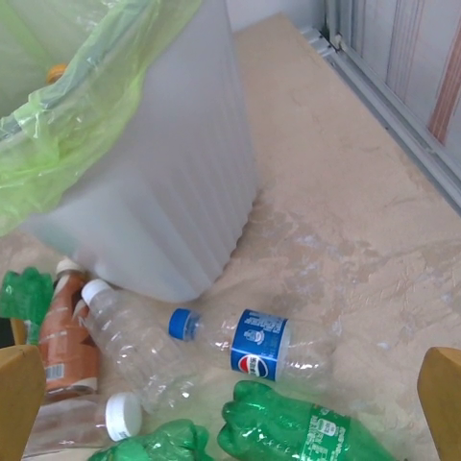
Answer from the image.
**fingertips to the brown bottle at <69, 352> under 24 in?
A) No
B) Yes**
B) Yes

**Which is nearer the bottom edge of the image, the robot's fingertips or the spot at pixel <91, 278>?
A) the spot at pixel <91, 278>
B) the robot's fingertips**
B) the robot's fingertips

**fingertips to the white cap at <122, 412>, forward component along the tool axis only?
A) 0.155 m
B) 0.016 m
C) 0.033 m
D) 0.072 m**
A) 0.155 m

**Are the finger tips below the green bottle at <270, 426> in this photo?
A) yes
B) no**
B) no

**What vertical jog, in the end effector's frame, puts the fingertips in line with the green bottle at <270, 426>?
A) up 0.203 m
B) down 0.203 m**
B) down 0.203 m

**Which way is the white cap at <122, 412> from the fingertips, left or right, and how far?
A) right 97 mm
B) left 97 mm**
B) left 97 mm

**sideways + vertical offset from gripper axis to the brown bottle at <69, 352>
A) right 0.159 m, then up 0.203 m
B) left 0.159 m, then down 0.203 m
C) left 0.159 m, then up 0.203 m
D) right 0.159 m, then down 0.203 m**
B) left 0.159 m, then down 0.203 m

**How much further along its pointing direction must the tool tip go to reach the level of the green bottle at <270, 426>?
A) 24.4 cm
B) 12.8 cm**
B) 12.8 cm

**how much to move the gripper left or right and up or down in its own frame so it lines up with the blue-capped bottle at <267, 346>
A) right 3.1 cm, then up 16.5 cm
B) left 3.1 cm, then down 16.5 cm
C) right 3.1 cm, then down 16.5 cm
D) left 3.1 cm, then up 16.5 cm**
C) right 3.1 cm, then down 16.5 cm

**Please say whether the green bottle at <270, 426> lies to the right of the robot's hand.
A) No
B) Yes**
B) Yes

